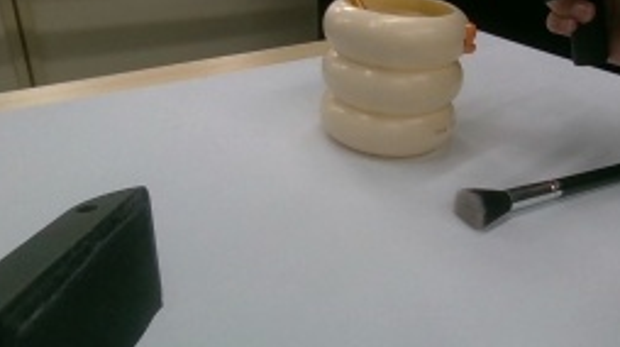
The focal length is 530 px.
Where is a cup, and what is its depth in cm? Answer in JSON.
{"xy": [399, 40], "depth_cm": 33.3}
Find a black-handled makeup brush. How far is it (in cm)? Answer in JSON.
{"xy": [484, 206], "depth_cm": 30.6}
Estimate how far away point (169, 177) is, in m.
0.33
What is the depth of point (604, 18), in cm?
36.6
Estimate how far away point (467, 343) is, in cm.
23.2
